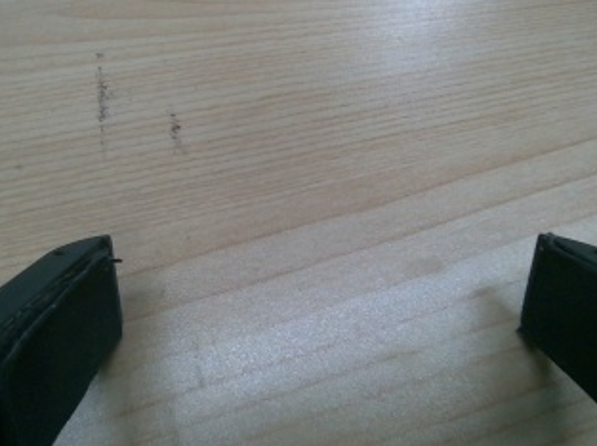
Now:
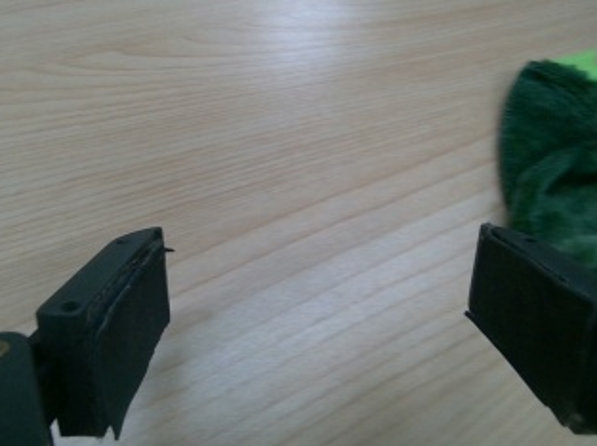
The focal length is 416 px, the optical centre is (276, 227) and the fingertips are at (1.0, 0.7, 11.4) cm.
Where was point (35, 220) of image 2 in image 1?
[230, 137]
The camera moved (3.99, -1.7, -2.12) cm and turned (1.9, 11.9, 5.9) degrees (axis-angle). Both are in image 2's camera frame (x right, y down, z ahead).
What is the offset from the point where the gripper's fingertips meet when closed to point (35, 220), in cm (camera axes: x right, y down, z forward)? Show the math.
In image 1: (230, 137)
Lens distortion: small
Corrected for the turn = (230, 137) rotated by (-1.9, -11.9, -5.9) degrees = (131, 157)
Shift in x = 131 − 35 = 96 px
Pixels from centre = 131 − 276 = -145 px
Depth = (focal length × move right − pixels from centre × move ahead) / shift = (416 × 3.99 − (-145) × (-2.12)) / 96 = (1659.84 − 307.4) / 96 = 1352.44 / 96 = 14.1 cm
Right of the camera = (x − centre x) × depth / focal length = (35 − 276) × 14.1 / 416 = -8.2 cm
Down from the camera = (y − centre y) × depth / focal length = (220 − 227) × 14.1 / 416 = -0.2 cm
From the fingertips = (right, down, depth) − fingertips = (-8.2, -0.2, 14.1) − (1.0, 0.7, 11.4) = (-9.2, -0.9, 2.7) cm
Between the fingers? no
